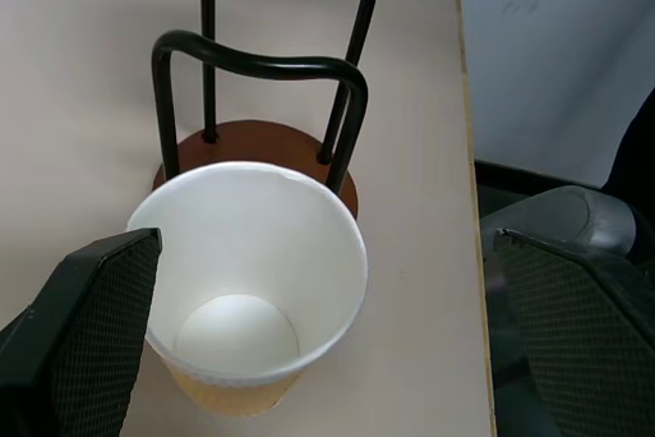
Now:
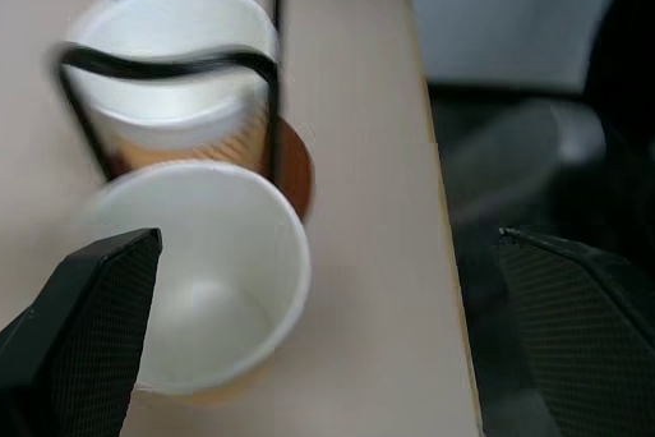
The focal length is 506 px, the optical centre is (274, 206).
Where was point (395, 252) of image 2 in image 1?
[427, 297]
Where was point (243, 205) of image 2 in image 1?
[301, 215]
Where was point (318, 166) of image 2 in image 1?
[361, 202]
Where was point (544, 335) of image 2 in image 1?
on the gripper
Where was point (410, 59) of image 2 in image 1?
[461, 118]
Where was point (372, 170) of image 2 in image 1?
[413, 215]
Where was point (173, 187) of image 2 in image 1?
[237, 185]
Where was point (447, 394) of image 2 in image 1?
out of view
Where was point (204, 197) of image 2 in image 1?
[265, 201]
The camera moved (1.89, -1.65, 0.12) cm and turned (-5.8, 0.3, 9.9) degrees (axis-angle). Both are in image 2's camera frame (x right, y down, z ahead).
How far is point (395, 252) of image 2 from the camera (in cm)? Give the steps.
Match in image 1: (427, 297)
Lens distortion: small
Without the rotation = (427, 297) rotated by (5.8, -0.3, -9.9) degrees = (431, 218)
Disparity in x = 431 − 395 = 36 px
Pixels from centre = 431 − 274 = 157 px
Depth = (focal length × move right − pixels from centre × move ahead) ÷ disparity = (506 × 1.89 − 157 × 0.12) ÷ 36 = (956.34 − 18.84) ÷ 36 = 937.5 ÷ 36 = 26.0 cm
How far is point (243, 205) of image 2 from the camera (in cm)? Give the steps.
Match in image 1: (301, 215)
Lens distortion: small
Without the rotation = (301, 215) rotated by (5.8, -0.3, -9.9) degrees = (295, 159)
Disparity in x = 295 − 243 = 52 px
Pixels from centre = 295 − 274 = 21 px
Depth = (focal length × move right − pixels from centre × move ahead) ÷ disparity = (506 × 1.89 − 21 × 0.12) ÷ 52 = (956.34 − 2.52) ÷ 52 = 953.82 ÷ 52 = 18.3 cm
